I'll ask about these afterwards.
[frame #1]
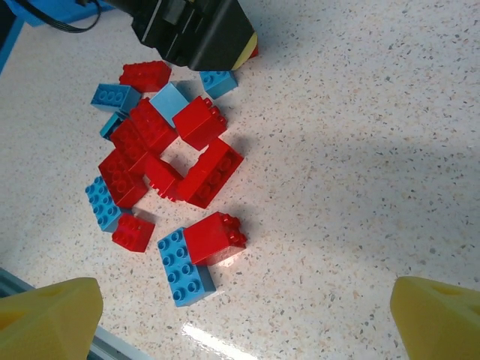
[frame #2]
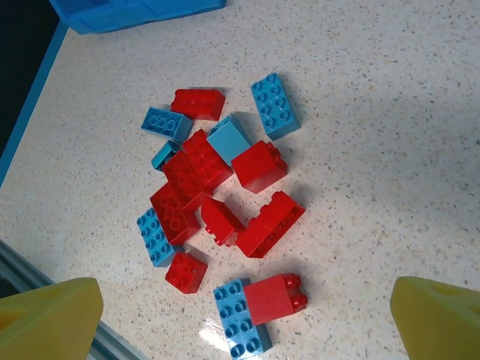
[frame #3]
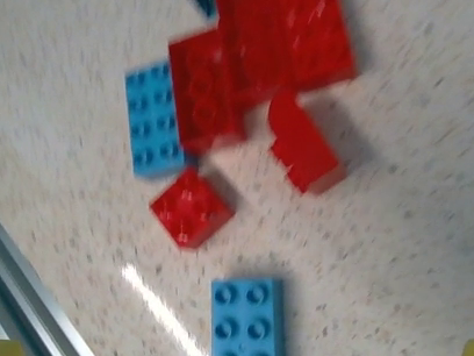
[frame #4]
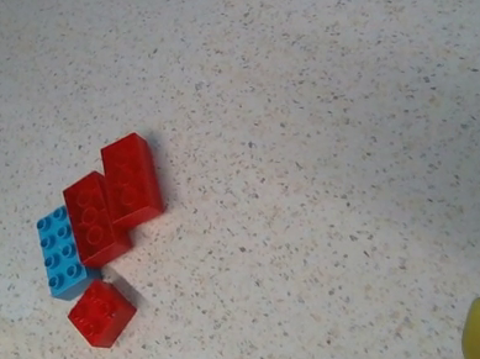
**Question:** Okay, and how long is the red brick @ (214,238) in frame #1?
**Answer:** 0.05 m or so.

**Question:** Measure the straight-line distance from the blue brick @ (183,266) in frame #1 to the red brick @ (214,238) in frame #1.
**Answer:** My estimate is 0.04 m.

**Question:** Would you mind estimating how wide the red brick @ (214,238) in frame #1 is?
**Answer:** I'd say 0.03 m.

